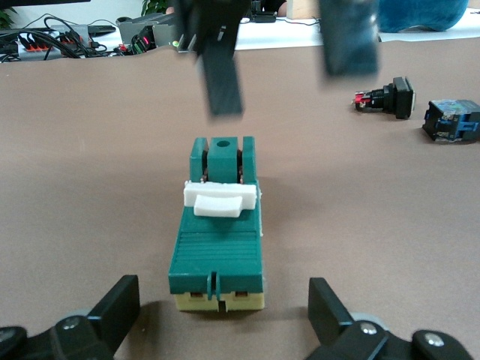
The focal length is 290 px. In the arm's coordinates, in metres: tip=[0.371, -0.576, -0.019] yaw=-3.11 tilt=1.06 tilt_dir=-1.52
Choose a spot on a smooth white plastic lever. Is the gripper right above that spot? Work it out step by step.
Smooth white plastic lever: pixel (220, 199)
Where the gripper would land: (224, 293)
Offset right in the picture ≈ 0.001 m
Offset up in the picture ≈ 0.027 m
Picture right, in the arm's axes = (cos(yaw), sin(yaw)) = (cos(-3.11), sin(-3.11)) = (-1.000, -0.032)
Picture up, in the arm's axes = (-sin(yaw), cos(yaw)) = (0.032, -1.000)
Move = offset right * picture right + offset up * picture up = 0.001 * (-1.000, -0.032) + 0.027 * (0.032, -1.000) = (0.000, -0.027) m
New position = tip + move = (0.371, -0.576) + (0.000, -0.027) = (0.371, -0.603) m
Length of the move = sqrt(0.000^2 + (-0.027)^2) = 0.027 m
Lined up (within 0.02 m)? 0.027 >= 0.02, so no
